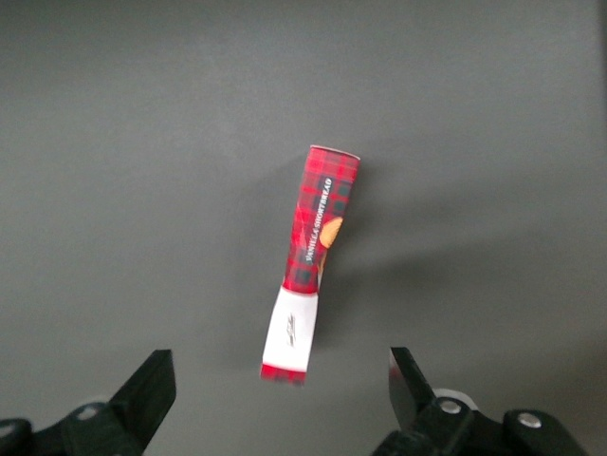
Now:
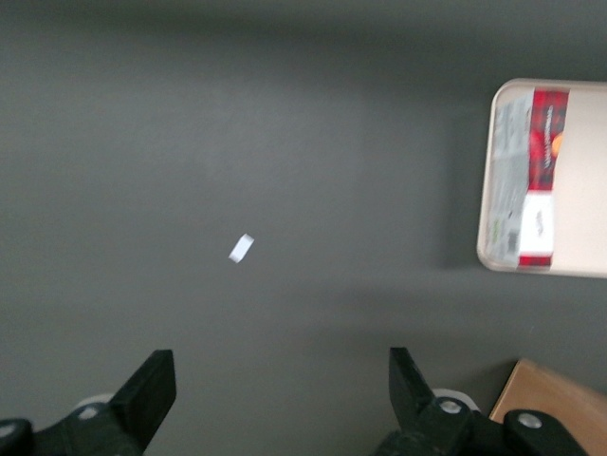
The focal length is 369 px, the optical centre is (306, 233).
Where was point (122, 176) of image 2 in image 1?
[118, 204]
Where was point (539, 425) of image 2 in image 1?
on the gripper
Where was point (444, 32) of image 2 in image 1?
out of view
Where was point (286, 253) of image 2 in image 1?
[364, 235]
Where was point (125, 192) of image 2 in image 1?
[130, 224]
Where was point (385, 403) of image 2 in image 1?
[544, 381]
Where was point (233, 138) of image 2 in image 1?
[245, 104]
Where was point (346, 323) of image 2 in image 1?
[468, 299]
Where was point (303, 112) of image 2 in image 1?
[330, 34]
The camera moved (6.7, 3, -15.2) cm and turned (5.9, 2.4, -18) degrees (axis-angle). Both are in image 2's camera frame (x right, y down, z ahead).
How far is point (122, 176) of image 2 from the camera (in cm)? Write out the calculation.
In image 1: (118, 204)
Lens distortion: small
Corrected for the turn = (118, 204) rotated by (-5.9, -2.4, 18) degrees = (113, 182)
Disparity in x = 113 - 122 = -9 px, too small to triangulate
Depth ≈ 55.6 cm
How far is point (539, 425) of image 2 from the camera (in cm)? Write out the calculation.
In image 1: it moves with the camera, so can't triangulate
Depth ≈ 9.2 cm
